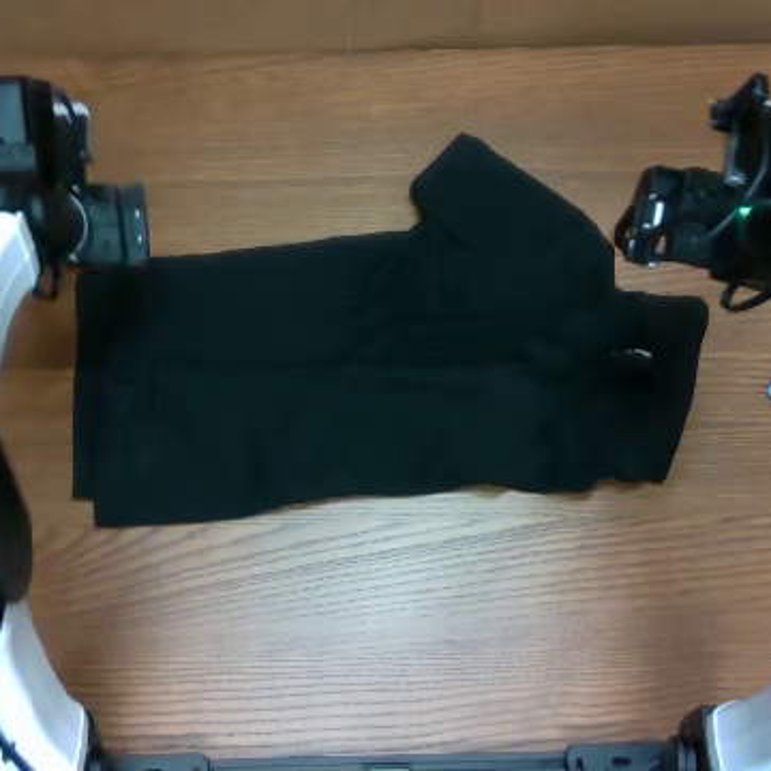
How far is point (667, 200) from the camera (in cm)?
68.6
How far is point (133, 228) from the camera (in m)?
0.830
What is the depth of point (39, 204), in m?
0.639
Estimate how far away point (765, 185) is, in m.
0.624
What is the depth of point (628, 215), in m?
0.728
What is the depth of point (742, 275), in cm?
67.7
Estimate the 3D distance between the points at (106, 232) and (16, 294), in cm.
21.4
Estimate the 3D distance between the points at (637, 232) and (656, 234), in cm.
1.3
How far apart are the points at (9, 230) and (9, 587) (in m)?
0.222
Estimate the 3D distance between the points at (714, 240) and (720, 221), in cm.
1.5
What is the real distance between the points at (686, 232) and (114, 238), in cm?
44.7
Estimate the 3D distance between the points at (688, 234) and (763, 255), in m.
0.053
